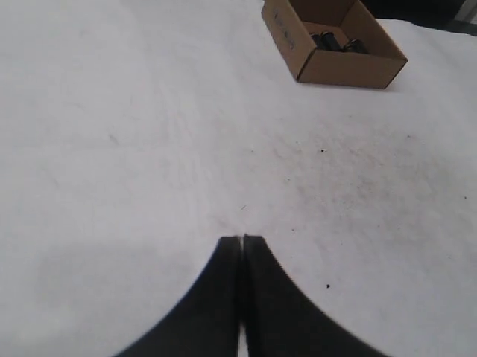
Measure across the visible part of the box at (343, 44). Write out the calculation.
True span ~ 16.0 cm
Opposite edges: (276, 44), (396, 44)
Span in the image = 396 - 276 = 120 px
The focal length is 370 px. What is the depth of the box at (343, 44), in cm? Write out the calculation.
Distance = focal length * true span / span in the image = 370 * 16.0 / 120 = 49.3 cm
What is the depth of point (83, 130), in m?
0.298
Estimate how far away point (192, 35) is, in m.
0.436
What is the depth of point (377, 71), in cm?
47.2
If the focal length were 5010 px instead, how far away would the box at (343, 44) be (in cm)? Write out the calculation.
Distance = focal length * true span / span in the image = 5010 * 16.0 / 120 = 668.0 cm
